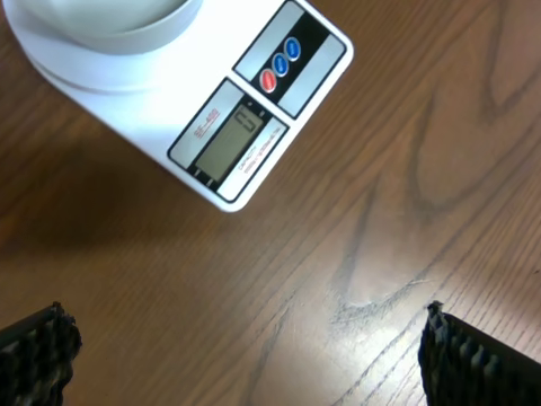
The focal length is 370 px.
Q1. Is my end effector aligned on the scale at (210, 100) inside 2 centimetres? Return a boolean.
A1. False

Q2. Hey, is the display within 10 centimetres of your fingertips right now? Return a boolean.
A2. False

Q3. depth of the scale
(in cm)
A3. It's roughly 24.4 centimetres from the lens.

